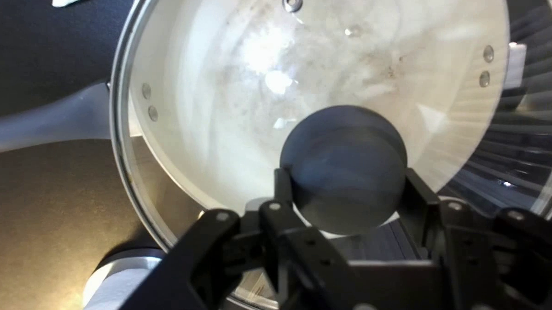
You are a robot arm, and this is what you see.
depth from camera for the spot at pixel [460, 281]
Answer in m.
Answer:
The depth of the spot at pixel [460, 281] is 0.08 metres.
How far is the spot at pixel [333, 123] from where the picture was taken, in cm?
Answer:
The estimated depth of the spot at pixel [333, 123] from the camera is 16 centimetres.
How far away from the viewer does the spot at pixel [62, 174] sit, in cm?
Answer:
The camera is separated from the spot at pixel [62, 174] by 35 centimetres.
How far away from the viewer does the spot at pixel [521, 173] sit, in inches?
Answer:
The spot at pixel [521, 173] lies at roughly 9 inches from the camera.
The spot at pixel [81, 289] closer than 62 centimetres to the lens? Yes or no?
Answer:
yes
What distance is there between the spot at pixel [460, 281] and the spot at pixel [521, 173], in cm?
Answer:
The spot at pixel [460, 281] and the spot at pixel [521, 173] are 19 centimetres apart.
